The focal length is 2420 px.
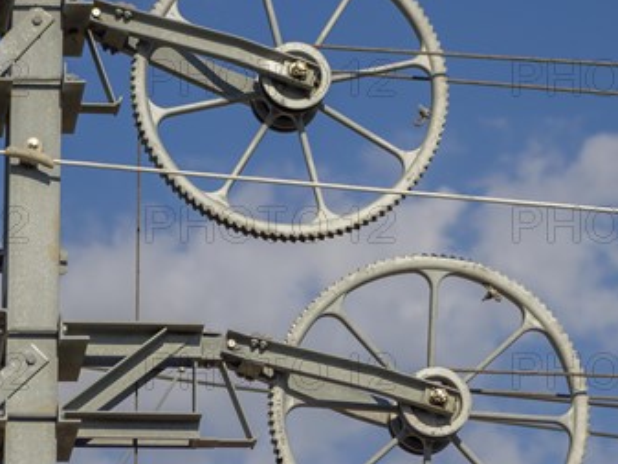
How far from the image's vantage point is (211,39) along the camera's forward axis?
15.9 meters

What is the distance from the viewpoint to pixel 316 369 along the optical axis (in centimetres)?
1630

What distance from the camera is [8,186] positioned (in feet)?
45.8

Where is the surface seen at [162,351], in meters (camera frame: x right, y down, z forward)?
(-0.91, 0.74, 15.01)

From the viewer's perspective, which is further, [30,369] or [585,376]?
[585,376]

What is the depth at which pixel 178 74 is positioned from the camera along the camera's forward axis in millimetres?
16356

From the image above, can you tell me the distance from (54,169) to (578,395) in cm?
532

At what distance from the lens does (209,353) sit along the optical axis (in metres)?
15.4

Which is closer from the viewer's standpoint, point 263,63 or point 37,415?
point 37,415

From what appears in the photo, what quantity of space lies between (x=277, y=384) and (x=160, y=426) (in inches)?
75.2

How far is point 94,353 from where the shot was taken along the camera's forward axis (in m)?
14.8

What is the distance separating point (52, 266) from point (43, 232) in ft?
0.71

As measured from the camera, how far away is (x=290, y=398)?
16967 mm

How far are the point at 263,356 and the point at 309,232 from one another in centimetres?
99

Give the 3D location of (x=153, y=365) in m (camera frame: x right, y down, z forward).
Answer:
(-0.96, 0.82, 14.81)

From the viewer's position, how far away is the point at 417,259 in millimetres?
17791

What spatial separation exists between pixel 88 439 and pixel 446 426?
355 cm

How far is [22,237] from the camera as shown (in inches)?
544

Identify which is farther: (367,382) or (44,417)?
(367,382)

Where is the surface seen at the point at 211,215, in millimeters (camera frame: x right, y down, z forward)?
(-649, -110, 16150)

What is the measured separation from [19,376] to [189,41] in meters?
3.07
